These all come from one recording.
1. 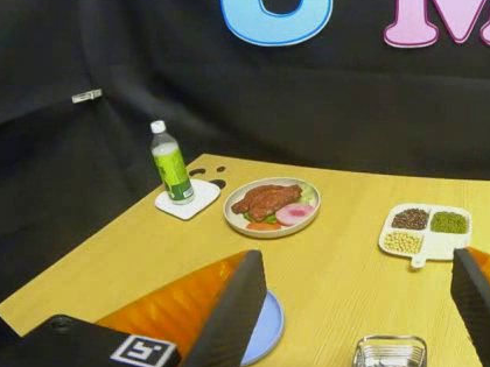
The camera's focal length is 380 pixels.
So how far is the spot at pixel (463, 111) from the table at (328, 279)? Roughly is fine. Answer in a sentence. The spot at pixel (463, 111) and the table at (328, 279) are 52 centimeters apart.
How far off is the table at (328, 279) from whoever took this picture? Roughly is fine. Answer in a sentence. The estimated depth of the table at (328, 279) from the camera is 59 centimeters.
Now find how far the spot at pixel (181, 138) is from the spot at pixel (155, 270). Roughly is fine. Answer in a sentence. A straight line from the spot at pixel (155, 270) to the spot at pixel (181, 138) would be 62 centimeters long.
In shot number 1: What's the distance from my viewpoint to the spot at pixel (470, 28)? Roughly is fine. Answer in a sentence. From the look of it, the spot at pixel (470, 28) is 61 centimeters from the camera.
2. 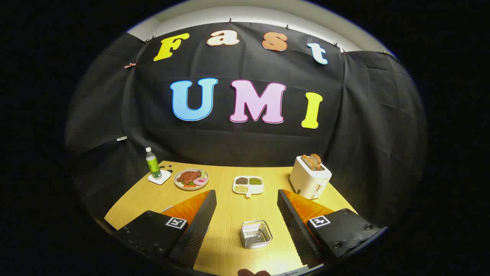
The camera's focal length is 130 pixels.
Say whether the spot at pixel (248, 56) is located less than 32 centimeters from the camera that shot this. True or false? false
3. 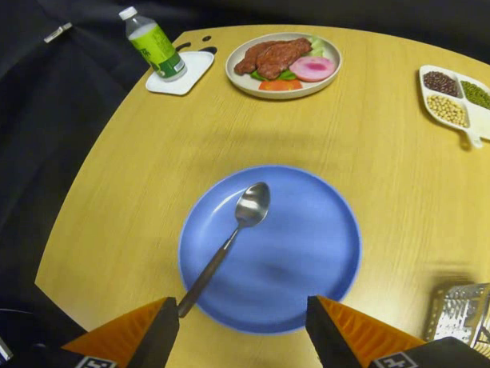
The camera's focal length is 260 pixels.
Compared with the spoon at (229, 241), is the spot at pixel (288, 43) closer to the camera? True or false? false
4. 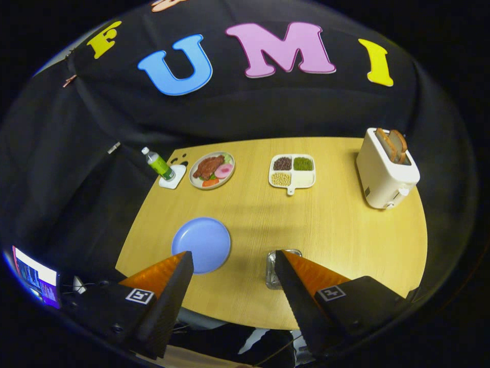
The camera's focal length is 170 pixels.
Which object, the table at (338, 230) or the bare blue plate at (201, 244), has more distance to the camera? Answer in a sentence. Seen from the camera, of the table at (338, 230) and the bare blue plate at (201, 244) the further one is the bare blue plate.
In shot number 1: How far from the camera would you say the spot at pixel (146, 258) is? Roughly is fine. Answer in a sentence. Looking through the camera, the spot at pixel (146, 258) is about 73 centimeters away.
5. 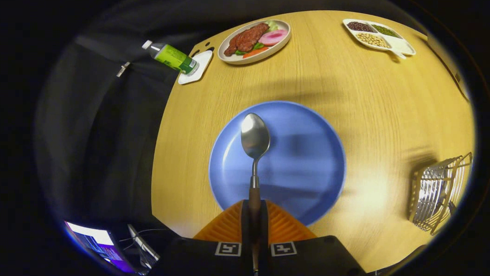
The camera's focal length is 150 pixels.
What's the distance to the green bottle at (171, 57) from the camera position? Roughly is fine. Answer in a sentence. The green bottle at (171, 57) is at a depth of 35 centimeters.
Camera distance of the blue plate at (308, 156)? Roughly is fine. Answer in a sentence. The camera sees the blue plate at (308, 156) at a depth of 18 centimeters.
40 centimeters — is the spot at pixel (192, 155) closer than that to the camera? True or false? true
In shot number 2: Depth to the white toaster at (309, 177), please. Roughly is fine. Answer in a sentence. Measured from the camera, the white toaster at (309, 177) is 46 centimeters away.
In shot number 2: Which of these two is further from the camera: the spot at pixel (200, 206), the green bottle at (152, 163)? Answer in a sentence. Of the spot at pixel (200, 206) and the green bottle at (152, 163), the camera is farther from the green bottle at (152, 163).
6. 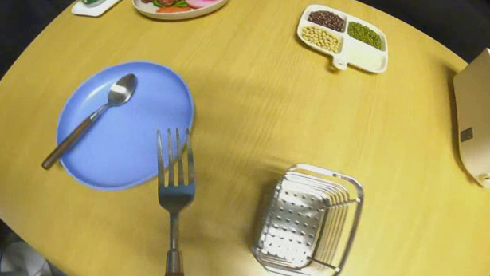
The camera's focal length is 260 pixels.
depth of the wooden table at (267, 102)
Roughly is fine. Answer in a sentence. The estimated depth of the wooden table at (267, 102) from the camera is 35 centimeters.
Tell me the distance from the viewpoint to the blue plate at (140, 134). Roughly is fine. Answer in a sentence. Relative to the camera, the blue plate at (140, 134) sits at a depth of 32 centimeters.
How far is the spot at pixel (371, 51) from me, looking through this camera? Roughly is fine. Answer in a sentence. In this image, the depth of the spot at pixel (371, 51) is roughly 38 centimeters.
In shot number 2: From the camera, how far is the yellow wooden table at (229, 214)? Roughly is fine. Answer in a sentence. Along the camera's viewing axis, the yellow wooden table at (229, 214) is 42 centimeters out.
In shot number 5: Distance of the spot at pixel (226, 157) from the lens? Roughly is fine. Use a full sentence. The distance from the camera to the spot at pixel (226, 157) comes out to 24 centimeters.
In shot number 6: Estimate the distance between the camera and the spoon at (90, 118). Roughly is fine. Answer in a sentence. Relative to the camera, the spoon at (90, 118) sits at a depth of 31 centimeters.
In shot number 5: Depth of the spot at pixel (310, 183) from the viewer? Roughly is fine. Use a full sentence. The distance from the camera to the spot at pixel (310, 183) comes out to 17 centimeters.
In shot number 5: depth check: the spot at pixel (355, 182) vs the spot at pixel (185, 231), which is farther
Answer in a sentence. Of the pair the spot at pixel (355, 182) and the spot at pixel (185, 231), the one farther out is the spot at pixel (185, 231).
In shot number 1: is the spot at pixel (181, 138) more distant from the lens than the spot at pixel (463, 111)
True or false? true
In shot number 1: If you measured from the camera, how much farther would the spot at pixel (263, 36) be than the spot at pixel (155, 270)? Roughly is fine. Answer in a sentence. Depth-wise, the spot at pixel (263, 36) exceeds the spot at pixel (155, 270) by 17 centimeters.
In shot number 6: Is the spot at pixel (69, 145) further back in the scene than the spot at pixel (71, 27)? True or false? false
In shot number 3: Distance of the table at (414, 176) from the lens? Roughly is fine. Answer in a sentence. The distance from the camera to the table at (414, 176) is 28 centimeters.
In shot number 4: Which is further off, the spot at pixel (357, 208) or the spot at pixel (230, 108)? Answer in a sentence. Between the spot at pixel (230, 108) and the spot at pixel (357, 208), the one that lies farther from the camera is the spot at pixel (230, 108).
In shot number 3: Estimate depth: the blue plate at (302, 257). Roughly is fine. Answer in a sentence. The camera sees the blue plate at (302, 257) at a depth of 26 centimeters.
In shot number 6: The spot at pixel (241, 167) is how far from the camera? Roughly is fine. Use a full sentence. The distance from the camera to the spot at pixel (241, 167) comes out to 31 centimeters.
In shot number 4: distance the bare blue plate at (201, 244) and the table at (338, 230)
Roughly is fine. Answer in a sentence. The direct distance between the bare blue plate at (201, 244) and the table at (338, 230) works out to 40 centimeters.
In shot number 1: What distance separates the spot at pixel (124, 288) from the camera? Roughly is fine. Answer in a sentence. The camera is separated from the spot at pixel (124, 288) by 65 centimeters.
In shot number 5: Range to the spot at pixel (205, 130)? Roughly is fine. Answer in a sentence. From where the picture was taken, the spot at pixel (205, 130) is about 31 centimeters away.
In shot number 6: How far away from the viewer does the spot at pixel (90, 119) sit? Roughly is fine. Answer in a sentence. The scene depth at the spot at pixel (90, 119) is 31 centimeters.
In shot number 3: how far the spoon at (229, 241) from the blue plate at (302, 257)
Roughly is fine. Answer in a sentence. Measured in 3D, the distance from the spoon at (229, 241) to the blue plate at (302, 257) is 8 centimeters.
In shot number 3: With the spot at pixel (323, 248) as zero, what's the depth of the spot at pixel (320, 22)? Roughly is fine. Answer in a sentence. Along the depth axis, the spot at pixel (320, 22) lies beyond the spot at pixel (323, 248) by 25 centimeters.
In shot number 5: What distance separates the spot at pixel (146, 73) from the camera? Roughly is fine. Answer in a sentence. The spot at pixel (146, 73) appears at a camera distance of 69 centimeters.
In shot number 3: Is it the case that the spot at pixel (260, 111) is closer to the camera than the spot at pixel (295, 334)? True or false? false
